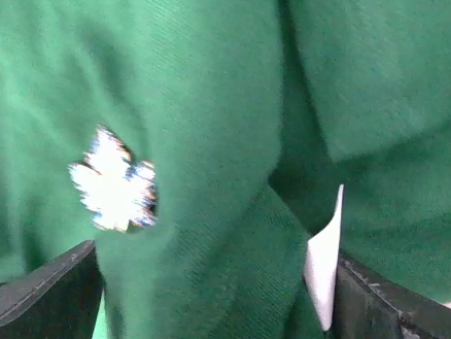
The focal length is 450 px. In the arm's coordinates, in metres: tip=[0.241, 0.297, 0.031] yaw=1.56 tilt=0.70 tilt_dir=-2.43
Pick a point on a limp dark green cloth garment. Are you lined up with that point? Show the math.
Limp dark green cloth garment: at (435, 81)
Spot straight below the gripper: (208, 256)
Offset right in the picture ≈ 0.059 m
Offset up in the picture ≈ 0.060 m
Picture right, in the arm's axes = (cos(yaw), sin(yaw)) = (cos(1.56), sin(1.56)) = (0.011, 1.000)
Picture up, in the arm's axes = (-sin(yaw), cos(yaw)) = (-1.000, 0.011)
Move = offset right × picture right + offset up × picture up = 0.059 × (0.011, 1.000) + 0.060 × (-1.000, 0.011) = (-0.059, 0.060) m
Target = tip + move = (0.241, 0.297) + (-0.059, 0.060) = (0.182, 0.357) m
Distance to move = √((-0.059)² + 0.060²) = 0.084 m
Lined up (within 0.02 m)? 0.084 ≥ 0.02, so no
